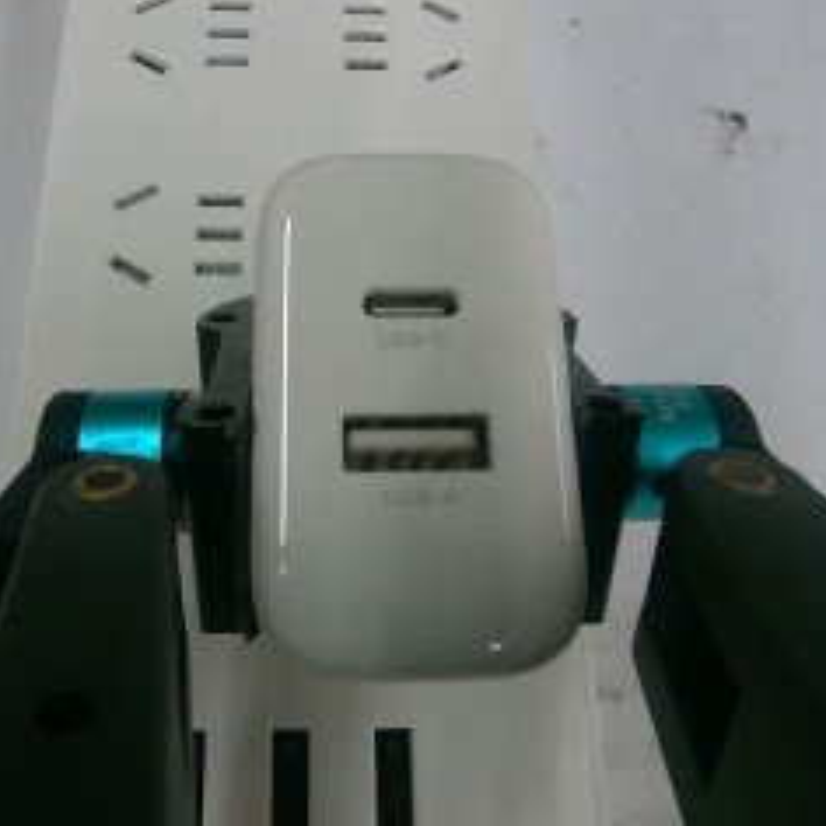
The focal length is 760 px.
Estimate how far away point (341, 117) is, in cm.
13.6
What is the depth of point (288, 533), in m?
0.078
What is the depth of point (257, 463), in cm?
8.2
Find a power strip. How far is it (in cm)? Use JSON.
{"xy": [229, 82], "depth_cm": 13.7}
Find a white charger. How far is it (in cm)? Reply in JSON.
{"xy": [418, 558], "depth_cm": 7.6}
